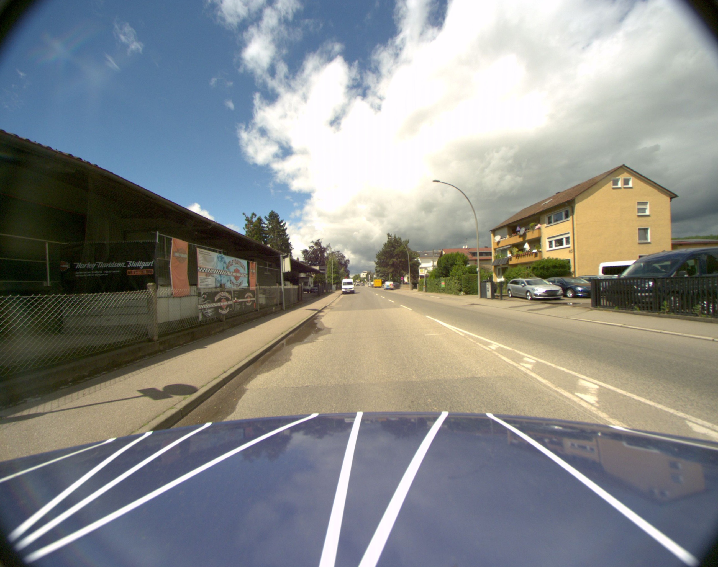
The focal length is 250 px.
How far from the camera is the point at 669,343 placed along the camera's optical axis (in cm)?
632

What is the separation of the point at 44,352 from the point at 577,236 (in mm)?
35281

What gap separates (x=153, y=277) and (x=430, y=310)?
1252 cm

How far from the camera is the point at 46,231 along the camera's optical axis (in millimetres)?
8161

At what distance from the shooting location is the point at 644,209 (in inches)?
1008

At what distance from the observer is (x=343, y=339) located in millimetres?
7768

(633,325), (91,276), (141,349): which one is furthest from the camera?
(633,325)

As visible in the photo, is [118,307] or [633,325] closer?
[118,307]

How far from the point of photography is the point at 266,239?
6600 cm

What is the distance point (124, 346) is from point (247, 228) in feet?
220

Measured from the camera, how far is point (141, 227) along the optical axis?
451 inches

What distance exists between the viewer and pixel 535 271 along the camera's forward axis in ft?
87.9

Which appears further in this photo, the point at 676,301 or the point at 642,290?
the point at 642,290

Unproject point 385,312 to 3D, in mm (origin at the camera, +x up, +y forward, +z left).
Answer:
(-1491, 14360, -1433)

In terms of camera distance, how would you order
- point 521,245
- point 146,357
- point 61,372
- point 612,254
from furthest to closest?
point 521,245, point 612,254, point 146,357, point 61,372

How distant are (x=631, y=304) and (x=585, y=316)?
146cm

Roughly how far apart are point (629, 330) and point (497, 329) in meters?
3.75

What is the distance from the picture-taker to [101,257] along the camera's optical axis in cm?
670

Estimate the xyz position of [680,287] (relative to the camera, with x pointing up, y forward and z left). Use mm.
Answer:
(-46, 8202, -10403)

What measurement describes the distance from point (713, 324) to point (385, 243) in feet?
163

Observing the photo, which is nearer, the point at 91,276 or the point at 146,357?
the point at 146,357

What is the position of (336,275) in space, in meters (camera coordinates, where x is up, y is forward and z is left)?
(2.75, 63.46, 6.06)

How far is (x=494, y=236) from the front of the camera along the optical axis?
38978mm
